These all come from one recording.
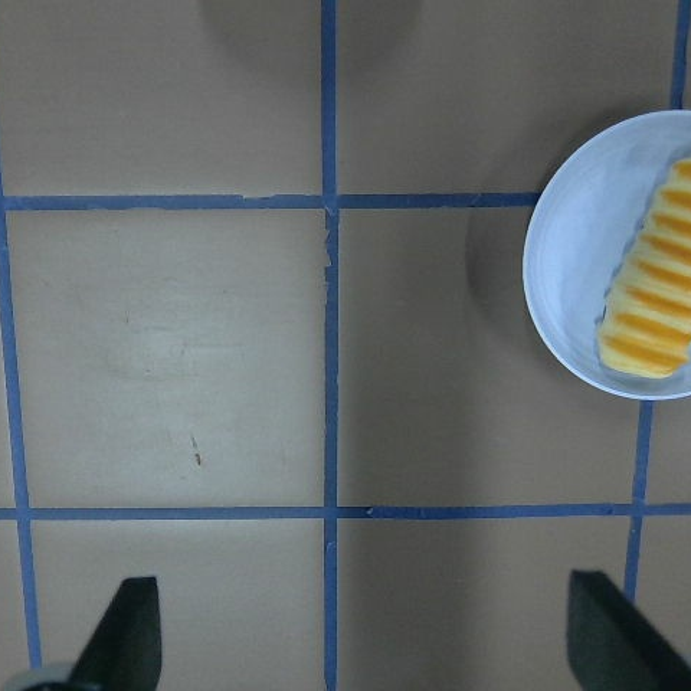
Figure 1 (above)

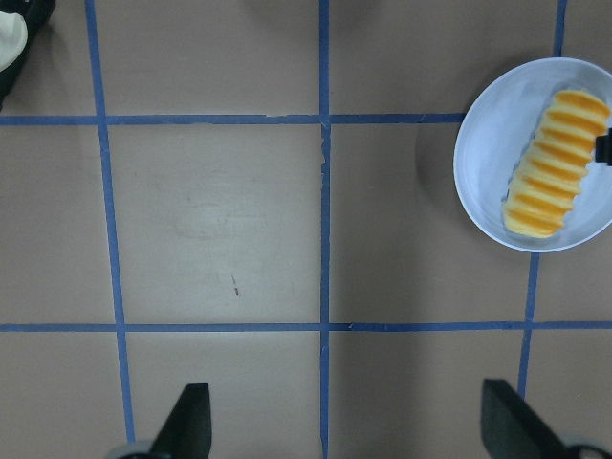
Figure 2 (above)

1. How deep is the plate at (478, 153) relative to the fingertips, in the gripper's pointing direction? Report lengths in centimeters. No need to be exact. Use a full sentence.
The forward distance from the fingertips along the tool axis to the plate at (478, 153) is 33 centimeters.
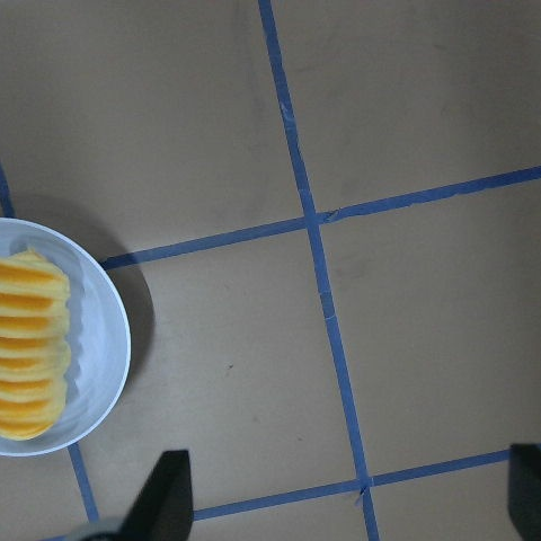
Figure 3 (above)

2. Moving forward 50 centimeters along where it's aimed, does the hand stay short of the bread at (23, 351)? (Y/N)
N
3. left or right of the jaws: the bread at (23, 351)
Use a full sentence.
The lateral correction needed for the bread at (23, 351) is to the left.
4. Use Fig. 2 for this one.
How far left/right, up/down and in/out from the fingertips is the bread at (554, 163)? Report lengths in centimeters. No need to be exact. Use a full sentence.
Relative to the jaws and in their own frame, the bread at (554, 163) is 23 centimeters right, 9 centimeters up and 29 centimeters forward.
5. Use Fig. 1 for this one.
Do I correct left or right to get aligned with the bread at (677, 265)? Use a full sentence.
To bring the tool in line with the bread at (677, 265), nudge it right.
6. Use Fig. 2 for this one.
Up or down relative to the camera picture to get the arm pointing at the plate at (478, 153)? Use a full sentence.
To face the plate at (478, 153) head-on, the arm should shift in its camera frame up.
